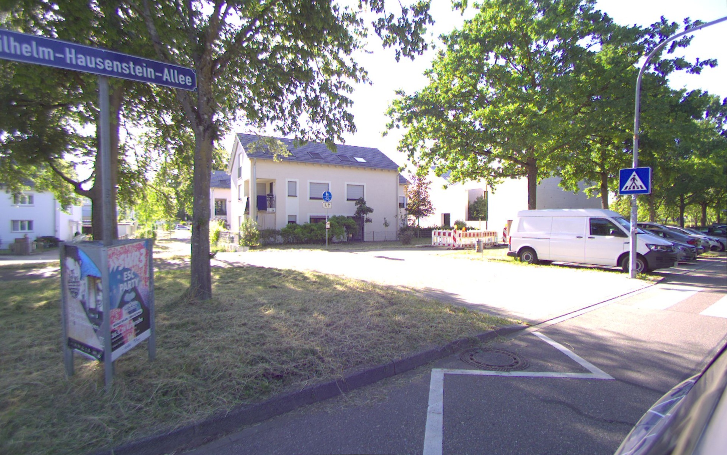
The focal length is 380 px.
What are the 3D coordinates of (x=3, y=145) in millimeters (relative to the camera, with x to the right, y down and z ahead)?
(-15111, -3189, 15981)

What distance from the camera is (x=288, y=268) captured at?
445 inches

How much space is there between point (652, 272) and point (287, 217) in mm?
25737

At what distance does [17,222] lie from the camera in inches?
1540

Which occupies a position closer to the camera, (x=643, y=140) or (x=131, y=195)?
(x=131, y=195)

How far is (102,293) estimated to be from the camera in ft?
22.6

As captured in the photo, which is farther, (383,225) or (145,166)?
(383,225)

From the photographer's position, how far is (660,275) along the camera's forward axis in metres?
10.9

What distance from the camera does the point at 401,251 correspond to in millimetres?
19373

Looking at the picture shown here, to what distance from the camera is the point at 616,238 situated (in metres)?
12.2

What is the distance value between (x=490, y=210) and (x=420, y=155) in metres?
31.4

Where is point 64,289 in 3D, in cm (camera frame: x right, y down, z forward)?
(-249, 54, 318)

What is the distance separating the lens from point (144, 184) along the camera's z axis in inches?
790

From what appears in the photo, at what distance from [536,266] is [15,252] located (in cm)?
3851

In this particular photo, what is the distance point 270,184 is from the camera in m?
34.1

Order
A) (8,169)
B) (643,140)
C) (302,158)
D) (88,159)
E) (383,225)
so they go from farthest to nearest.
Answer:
(383,225) > (302,158) > (643,140) > (8,169) > (88,159)

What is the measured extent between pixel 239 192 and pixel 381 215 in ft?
45.0

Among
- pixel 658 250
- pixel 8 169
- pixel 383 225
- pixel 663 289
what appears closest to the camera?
pixel 663 289

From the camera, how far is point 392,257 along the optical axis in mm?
16136

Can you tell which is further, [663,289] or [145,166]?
[145,166]

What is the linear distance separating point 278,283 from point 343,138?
3439mm

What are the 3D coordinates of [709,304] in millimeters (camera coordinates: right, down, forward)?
(6680, 1486, 7169)

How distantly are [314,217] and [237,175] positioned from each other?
29.0ft
